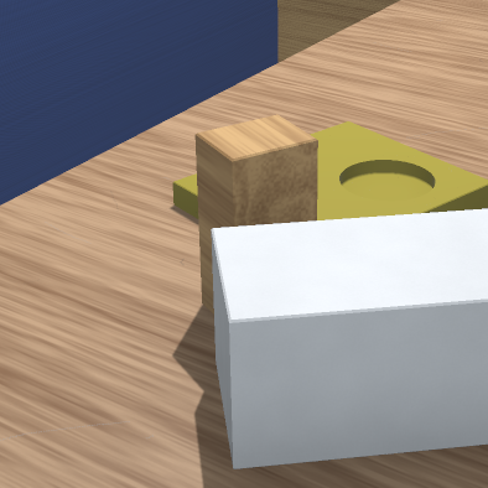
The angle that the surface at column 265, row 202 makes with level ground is 90°.
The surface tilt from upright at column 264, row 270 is 90°.
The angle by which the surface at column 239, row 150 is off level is 1°.
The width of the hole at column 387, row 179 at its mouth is 5 centimetres.
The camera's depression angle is 29°.
